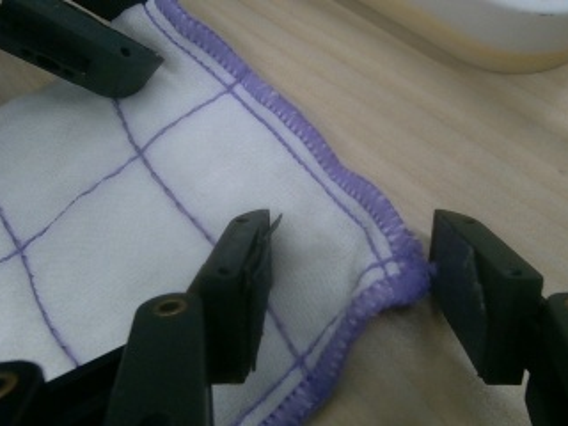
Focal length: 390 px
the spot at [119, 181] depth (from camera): 13 cm
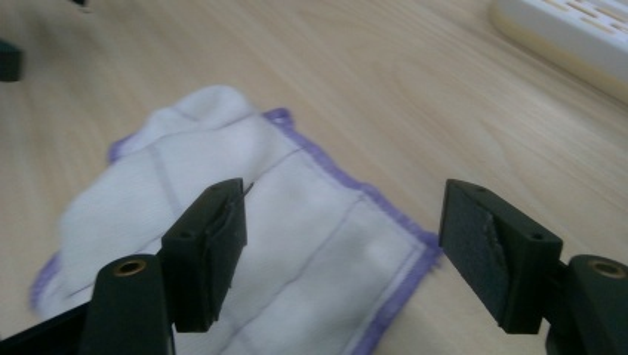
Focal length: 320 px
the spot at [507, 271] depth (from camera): 7 cm
